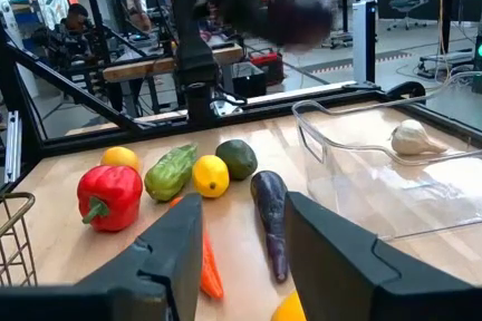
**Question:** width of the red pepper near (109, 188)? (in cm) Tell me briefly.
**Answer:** The red pepper near (109, 188) measures 7.1 cm across.

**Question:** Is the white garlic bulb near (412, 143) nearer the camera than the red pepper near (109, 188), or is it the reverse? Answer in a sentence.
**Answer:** From the camera's viewpoint, the closer of the white garlic bulb near (412, 143) and the red pepper near (109, 188) is the red pepper.

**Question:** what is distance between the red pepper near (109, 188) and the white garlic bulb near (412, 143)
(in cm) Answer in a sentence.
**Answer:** A string stretched from the red pepper near (109, 188) to the white garlic bulb near (412, 143) would measure 39.4 cm.

